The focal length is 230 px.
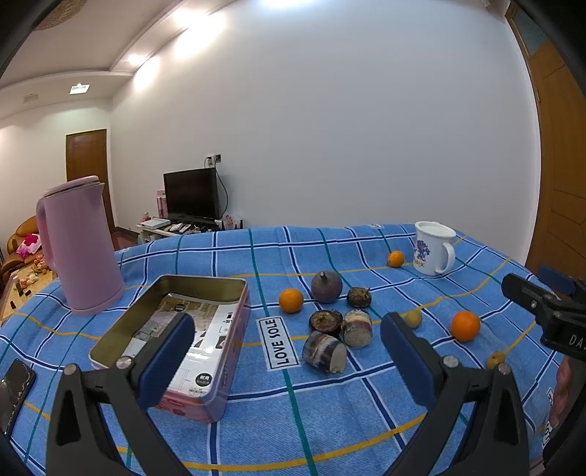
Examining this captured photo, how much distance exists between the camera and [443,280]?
0.380 m

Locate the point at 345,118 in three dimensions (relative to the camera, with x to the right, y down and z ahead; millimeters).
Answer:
(367, -835, 1202)

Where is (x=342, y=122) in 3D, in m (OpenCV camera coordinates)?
(0.354, -0.811, 1.218)

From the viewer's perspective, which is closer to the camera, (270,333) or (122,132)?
(270,333)

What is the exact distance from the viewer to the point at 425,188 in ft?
3.663

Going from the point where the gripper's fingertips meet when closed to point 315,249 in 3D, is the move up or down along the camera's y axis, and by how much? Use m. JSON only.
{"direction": "up", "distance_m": 0.036}

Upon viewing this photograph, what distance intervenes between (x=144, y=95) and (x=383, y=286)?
3433mm

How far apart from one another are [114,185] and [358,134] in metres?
3.999

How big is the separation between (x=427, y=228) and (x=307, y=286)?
0.288 metres

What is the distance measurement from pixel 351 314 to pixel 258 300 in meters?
0.150

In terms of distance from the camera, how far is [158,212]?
243.4 centimetres

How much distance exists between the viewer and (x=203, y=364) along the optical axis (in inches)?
8.57

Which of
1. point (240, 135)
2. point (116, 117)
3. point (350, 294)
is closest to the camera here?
point (350, 294)

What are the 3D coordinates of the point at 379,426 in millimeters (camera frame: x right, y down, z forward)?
(83, 157, 141)

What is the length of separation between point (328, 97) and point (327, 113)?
0.122 metres

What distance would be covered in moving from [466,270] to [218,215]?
1764mm

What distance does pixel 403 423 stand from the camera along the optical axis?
0.138m

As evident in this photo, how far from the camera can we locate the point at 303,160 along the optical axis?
1429 mm

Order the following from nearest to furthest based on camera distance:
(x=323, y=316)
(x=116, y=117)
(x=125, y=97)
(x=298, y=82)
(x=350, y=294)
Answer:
(x=323, y=316)
(x=350, y=294)
(x=298, y=82)
(x=125, y=97)
(x=116, y=117)

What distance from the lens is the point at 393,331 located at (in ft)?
0.306

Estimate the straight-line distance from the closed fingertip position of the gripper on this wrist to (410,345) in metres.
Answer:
0.075

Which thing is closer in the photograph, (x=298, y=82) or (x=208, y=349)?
(x=208, y=349)

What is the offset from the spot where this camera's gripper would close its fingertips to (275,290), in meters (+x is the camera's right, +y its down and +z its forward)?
(-0.019, 0.031, 0.239)

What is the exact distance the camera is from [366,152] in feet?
4.005

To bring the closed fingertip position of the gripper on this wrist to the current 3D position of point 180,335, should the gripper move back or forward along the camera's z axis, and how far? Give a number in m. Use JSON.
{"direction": "back", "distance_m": 0.042}

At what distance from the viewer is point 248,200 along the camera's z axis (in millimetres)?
1740
